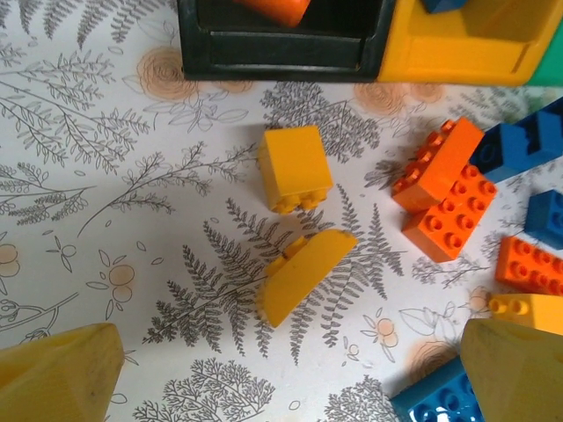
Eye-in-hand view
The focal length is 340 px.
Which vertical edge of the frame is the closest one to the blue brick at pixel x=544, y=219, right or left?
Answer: right
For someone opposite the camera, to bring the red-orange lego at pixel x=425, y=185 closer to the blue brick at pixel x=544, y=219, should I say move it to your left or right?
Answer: left
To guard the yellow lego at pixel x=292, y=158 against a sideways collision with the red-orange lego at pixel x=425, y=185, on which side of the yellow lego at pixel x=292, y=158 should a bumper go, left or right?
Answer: right
